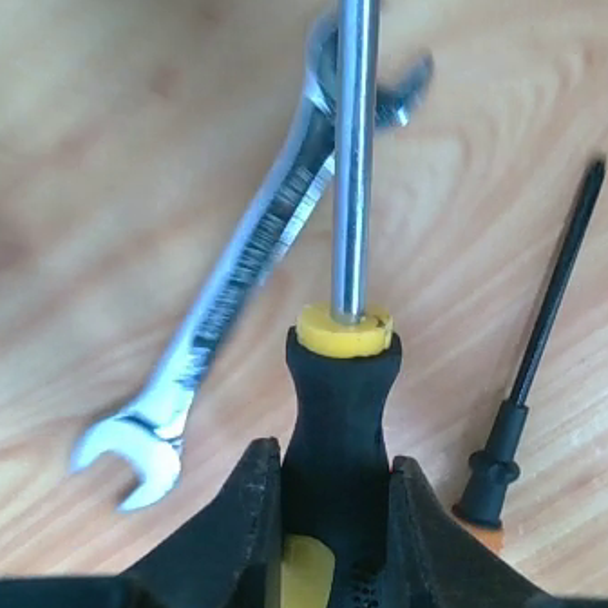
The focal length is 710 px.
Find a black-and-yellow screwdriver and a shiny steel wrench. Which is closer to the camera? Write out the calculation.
Black-and-yellow screwdriver: at (341, 344), depth ≈ 12.1 cm
Shiny steel wrench: at (143, 431), depth ≈ 22.4 cm
Comparison: 12.1 < 22.4
Closer: black-and-yellow screwdriver
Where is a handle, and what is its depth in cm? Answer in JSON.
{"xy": [337, 471], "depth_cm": 12.8}
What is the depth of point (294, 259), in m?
0.218
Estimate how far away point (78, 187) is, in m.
0.203
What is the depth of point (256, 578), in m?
0.089
